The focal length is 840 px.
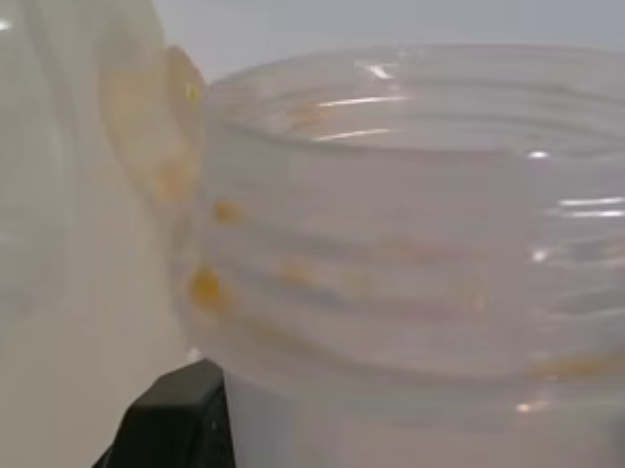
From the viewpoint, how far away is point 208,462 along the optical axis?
7.2 cm

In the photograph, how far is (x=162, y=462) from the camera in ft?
0.224

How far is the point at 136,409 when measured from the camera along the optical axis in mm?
75

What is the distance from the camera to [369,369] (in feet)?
0.229

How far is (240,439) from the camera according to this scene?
76 mm
